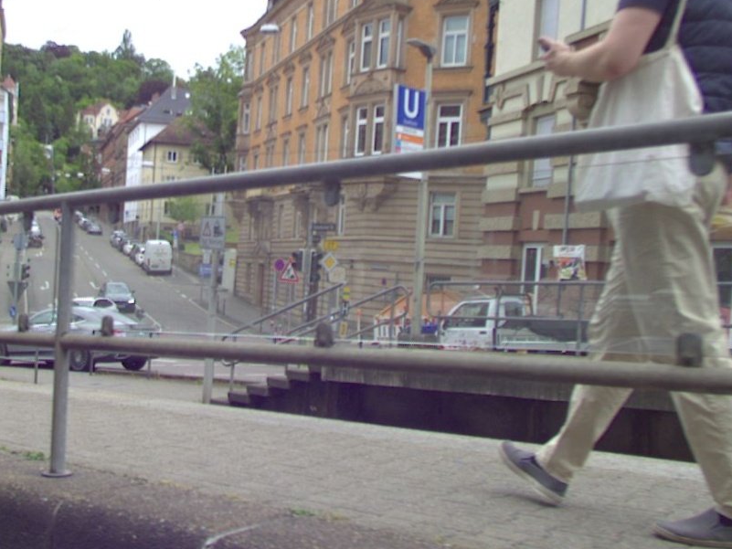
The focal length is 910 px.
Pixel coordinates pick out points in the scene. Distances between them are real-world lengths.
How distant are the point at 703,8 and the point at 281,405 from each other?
1079 cm

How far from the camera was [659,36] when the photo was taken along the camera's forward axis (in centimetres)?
238

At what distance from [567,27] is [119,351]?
16.5 meters

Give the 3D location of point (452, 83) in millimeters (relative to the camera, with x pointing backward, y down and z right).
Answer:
(-37671, -7348, 3221)

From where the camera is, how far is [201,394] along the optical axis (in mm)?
14894

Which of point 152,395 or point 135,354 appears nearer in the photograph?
point 152,395

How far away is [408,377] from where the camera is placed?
1105cm

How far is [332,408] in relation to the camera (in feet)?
40.1

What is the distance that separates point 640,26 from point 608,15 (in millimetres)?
234

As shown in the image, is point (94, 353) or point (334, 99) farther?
point (334, 99)

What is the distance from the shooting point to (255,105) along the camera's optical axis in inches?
2258

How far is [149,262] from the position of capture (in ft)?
230

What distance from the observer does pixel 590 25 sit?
262 cm

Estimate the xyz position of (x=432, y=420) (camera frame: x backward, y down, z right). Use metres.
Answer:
(-11.77, 1.78, 0.77)

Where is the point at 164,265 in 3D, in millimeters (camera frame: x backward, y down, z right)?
(-70356, -657, -15792)

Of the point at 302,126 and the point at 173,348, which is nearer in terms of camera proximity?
the point at 173,348

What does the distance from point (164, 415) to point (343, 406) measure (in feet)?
7.93

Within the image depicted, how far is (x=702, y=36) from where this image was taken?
7.88 ft

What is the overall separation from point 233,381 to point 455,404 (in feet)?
17.7

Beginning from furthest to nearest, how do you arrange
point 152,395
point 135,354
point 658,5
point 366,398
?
point 135,354 > point 152,395 > point 366,398 > point 658,5

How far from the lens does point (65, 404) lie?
13.1 metres

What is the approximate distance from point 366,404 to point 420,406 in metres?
0.80

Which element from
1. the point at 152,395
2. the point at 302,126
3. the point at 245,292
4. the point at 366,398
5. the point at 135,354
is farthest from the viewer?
the point at 245,292
